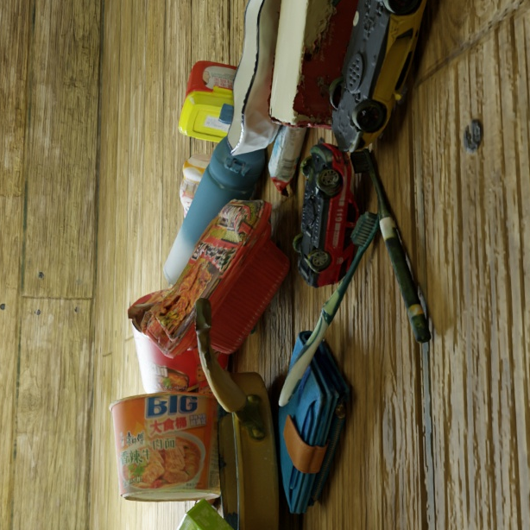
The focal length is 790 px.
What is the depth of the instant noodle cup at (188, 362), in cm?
101.3
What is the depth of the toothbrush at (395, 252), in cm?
58.5
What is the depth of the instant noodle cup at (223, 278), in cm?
84.4
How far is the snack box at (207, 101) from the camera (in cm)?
95.8
